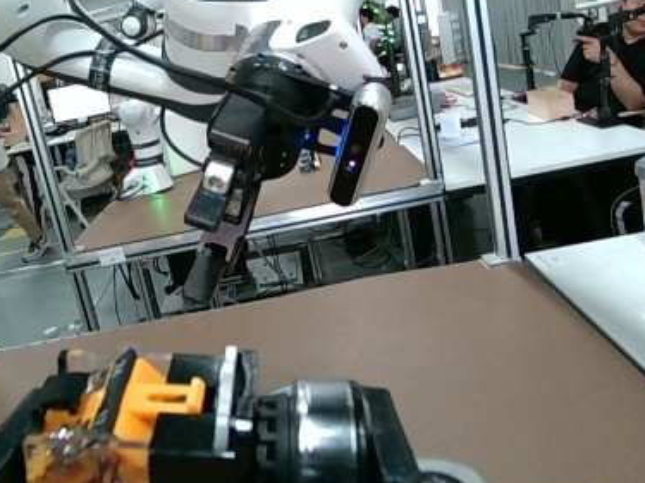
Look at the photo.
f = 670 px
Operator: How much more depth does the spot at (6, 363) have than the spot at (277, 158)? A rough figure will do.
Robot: Around 84 cm.
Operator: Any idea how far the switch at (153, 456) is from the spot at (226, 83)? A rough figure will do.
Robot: Around 42 cm.
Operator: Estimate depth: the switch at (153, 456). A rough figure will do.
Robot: Around 12 cm.
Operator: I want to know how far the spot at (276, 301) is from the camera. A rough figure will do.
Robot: Around 141 cm.
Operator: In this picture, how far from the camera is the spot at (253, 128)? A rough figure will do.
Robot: Around 48 cm.
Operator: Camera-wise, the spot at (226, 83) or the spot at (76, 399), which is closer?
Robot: The spot at (76, 399).
